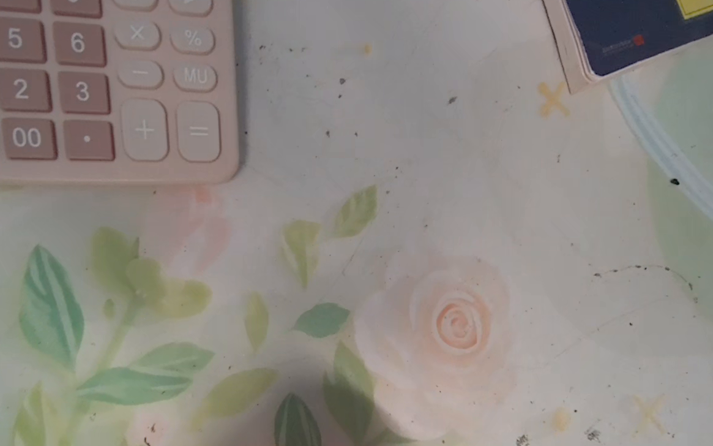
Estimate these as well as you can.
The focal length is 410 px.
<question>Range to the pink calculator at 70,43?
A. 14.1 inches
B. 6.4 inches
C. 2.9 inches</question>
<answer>B. 6.4 inches</answer>
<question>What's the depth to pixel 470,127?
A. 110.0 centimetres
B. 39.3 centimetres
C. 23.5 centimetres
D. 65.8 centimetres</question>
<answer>C. 23.5 centimetres</answer>
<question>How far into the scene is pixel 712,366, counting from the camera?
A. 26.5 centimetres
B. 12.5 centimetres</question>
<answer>A. 26.5 centimetres</answer>
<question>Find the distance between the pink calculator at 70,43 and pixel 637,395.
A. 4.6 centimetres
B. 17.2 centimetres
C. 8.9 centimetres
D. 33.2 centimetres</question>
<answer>D. 33.2 centimetres</answer>
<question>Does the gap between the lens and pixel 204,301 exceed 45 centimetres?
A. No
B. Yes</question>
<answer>A. No</answer>
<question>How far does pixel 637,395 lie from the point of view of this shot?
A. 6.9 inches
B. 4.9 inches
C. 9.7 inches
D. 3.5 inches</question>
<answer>C. 9.7 inches</answer>
